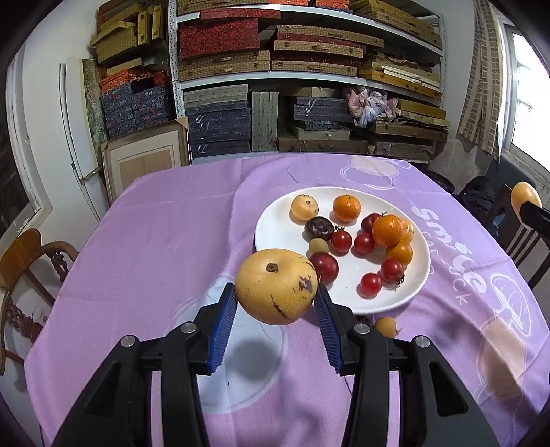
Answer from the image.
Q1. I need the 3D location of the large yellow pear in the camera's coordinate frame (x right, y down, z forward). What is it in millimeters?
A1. 0, 26, 102

